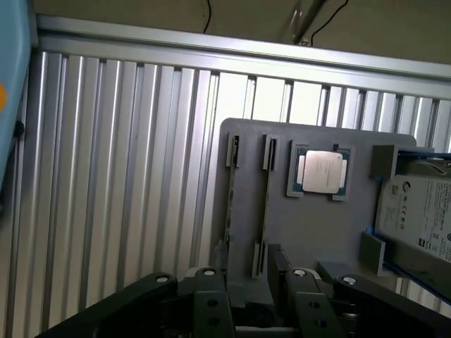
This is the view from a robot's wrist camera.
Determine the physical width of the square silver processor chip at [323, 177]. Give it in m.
roughly 0.043 meters
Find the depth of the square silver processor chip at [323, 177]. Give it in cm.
I'd say 27.9 centimeters.
